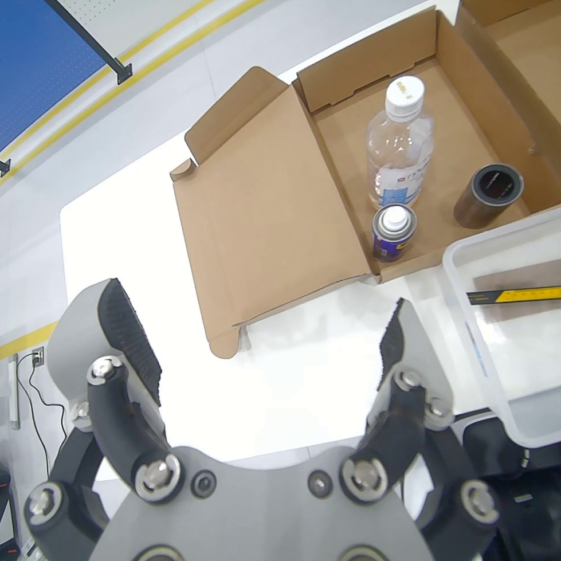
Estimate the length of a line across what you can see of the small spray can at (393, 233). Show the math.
Actual size ≈ 4.2 cm
Edge pixels: (372, 233), (414, 233)
Apparent size = 414 − 372 = 42 px
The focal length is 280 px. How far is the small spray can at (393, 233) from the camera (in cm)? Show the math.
Distance from the camera = focal length × actual size ÷ apparent size = 280 × 4.2 ÷ 42 = 28.0 cm
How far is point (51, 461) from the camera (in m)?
1.564
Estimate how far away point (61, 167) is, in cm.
195.8
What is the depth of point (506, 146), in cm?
32.5
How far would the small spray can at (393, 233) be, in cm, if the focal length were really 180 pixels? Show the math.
Distance from the camera = focal length × actual size ÷ apparent size = 180 × 4.2 ÷ 42 = 18.0 cm
